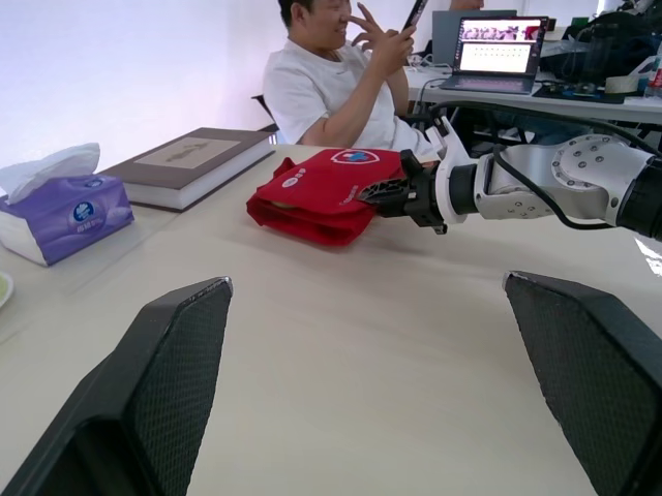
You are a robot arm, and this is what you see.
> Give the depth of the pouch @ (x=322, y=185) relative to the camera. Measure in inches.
18.3
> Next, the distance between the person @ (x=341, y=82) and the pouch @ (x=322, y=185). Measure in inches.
28.9
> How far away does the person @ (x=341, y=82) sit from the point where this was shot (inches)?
42.9
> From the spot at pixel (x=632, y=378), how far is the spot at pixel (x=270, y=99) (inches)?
42.8
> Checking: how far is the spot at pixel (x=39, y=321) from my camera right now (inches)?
14.1
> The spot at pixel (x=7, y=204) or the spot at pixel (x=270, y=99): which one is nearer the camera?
spot at pixel (x=7, y=204)
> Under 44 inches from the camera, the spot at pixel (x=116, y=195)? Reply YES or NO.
YES.
